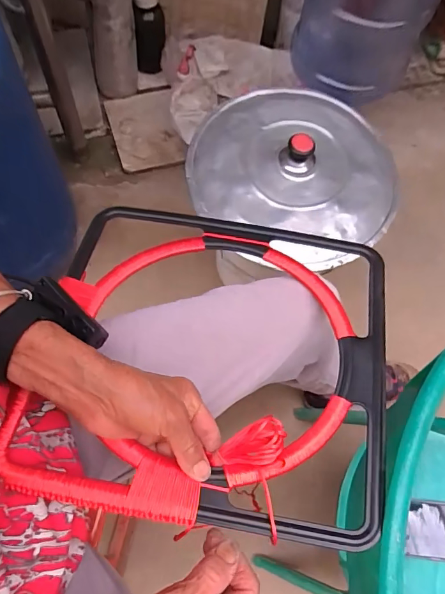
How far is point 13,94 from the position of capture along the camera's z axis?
60.0 cm

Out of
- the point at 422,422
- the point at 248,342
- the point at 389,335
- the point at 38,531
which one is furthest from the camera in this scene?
the point at 389,335

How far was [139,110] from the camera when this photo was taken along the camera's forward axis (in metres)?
1.155

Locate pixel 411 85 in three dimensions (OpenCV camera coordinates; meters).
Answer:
(0.499, -0.507, 1.277)

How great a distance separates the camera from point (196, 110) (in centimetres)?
97.7

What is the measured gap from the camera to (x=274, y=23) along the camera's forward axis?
128.5 cm

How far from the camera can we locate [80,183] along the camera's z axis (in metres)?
1.042

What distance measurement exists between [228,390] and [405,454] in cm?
19.1

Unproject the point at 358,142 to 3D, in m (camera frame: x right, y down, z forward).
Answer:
(0.225, -0.228, 0.774)

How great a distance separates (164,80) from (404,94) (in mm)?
633

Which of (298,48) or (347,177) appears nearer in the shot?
(347,177)

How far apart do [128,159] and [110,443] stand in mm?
893

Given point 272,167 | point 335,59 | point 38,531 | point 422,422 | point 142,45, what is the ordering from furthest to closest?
point 142,45
point 335,59
point 272,167
point 422,422
point 38,531

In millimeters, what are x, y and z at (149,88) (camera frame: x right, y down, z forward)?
(-192, -487, 1215)

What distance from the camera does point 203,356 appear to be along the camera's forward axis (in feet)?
1.354

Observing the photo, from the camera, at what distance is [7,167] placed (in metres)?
0.621

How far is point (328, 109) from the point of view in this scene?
795mm

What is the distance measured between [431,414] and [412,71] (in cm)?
120.8

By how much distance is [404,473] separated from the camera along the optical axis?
0.307m

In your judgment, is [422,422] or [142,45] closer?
[422,422]

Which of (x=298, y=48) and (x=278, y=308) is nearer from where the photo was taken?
(x=278, y=308)

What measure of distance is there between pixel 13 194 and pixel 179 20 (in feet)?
2.639

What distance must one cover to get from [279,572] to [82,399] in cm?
58.5
